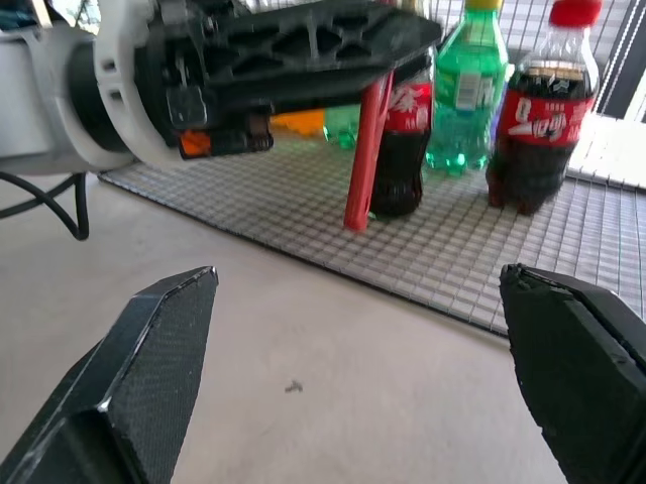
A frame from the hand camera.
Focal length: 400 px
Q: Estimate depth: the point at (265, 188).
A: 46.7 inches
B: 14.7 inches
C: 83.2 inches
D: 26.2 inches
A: B
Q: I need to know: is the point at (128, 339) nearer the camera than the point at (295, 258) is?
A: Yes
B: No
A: A
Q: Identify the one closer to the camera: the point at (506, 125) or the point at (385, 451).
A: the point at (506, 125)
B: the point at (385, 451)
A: B
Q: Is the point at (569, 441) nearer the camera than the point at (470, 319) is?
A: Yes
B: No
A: A
